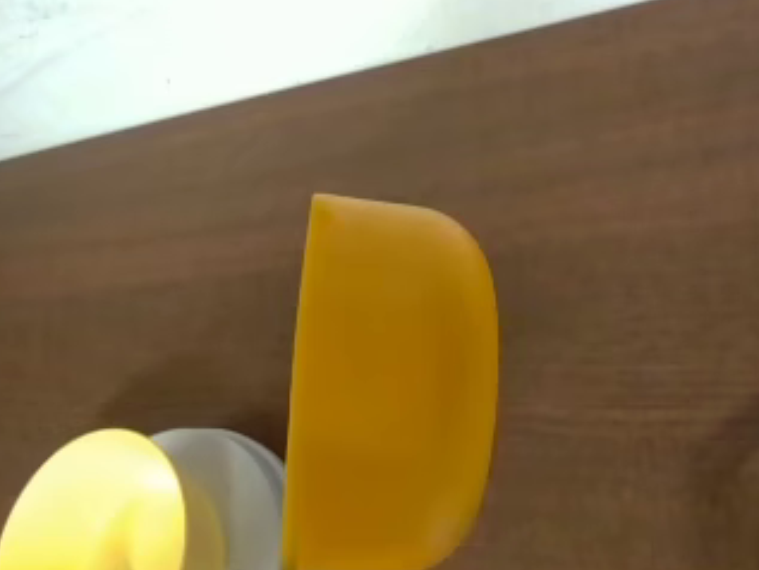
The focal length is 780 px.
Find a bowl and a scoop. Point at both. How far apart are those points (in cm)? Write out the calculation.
Bowl: pixel (111, 547), depth ≈ 40.5 cm
Scoop: pixel (393, 374), depth ≈ 9.4 cm
Difference across the image ≈ 15.3 cm
Depth difference = 40.5 − 9.4 = 31.1 cm
Straight-line distance = √(difference across the image² + depth difference²) = √(15.3² + 31.1²) = 34.7 cm
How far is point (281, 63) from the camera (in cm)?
53.3
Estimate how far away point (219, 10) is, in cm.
50.0
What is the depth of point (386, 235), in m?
0.100
